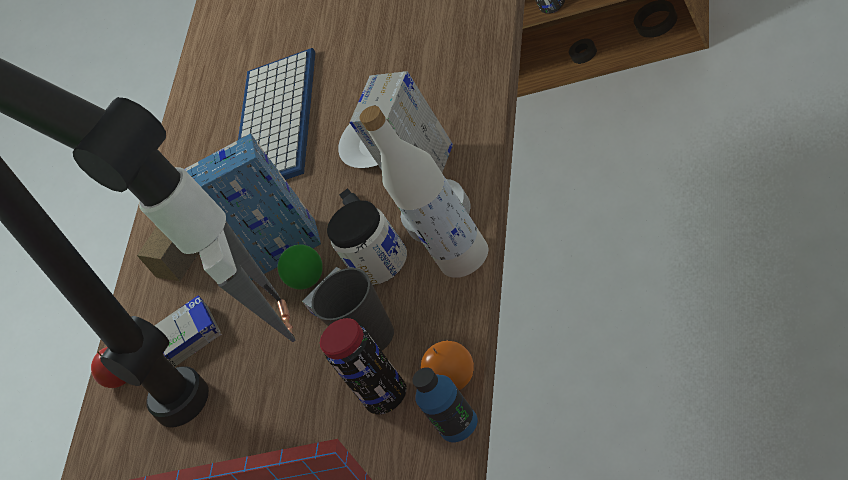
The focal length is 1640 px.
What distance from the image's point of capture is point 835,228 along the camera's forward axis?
3.145 meters

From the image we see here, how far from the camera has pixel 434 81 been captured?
8.634ft

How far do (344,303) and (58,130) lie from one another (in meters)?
0.680

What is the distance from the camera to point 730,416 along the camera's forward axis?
2.969 m

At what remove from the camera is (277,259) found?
2494 millimetres

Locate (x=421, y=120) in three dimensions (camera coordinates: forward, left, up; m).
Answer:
(2.431, 0.004, 0.177)

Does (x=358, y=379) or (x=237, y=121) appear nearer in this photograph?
(x=358, y=379)

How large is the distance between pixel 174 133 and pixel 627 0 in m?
1.387

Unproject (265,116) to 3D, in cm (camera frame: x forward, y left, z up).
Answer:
(274.4, 26.6, 20.7)

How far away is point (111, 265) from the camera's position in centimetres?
408.8

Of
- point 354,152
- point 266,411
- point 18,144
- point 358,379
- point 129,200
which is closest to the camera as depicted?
point 358,379

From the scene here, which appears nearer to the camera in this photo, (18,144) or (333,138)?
(333,138)

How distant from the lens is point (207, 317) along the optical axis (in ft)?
8.050

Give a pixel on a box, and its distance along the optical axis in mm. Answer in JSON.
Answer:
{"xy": [188, 330], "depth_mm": 2454}

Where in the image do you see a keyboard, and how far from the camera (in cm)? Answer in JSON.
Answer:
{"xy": [280, 110], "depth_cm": 273.6}

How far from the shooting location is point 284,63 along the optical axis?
2821 millimetres

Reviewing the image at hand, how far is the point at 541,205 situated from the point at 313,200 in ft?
3.492

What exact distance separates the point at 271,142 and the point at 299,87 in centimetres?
12.3

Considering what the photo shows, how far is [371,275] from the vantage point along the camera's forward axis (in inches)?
92.81
